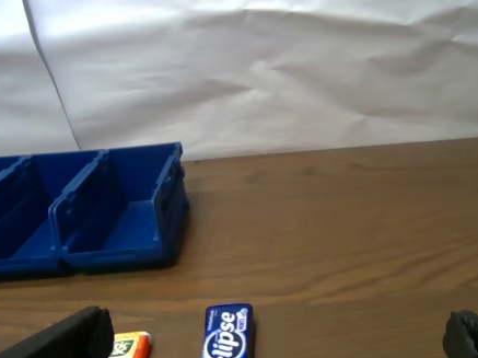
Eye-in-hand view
The gripper's vertical error to the blue pack at (230, 335), expressed in its own frame, is 13.7 cm down.
Lining my fingers up with the blue pack at (230, 335) takes a sideways move of 4.0 cm to the left.
The approach-axis offset between the TCP and the blue pack at (230, 335) is 10.9 cm.
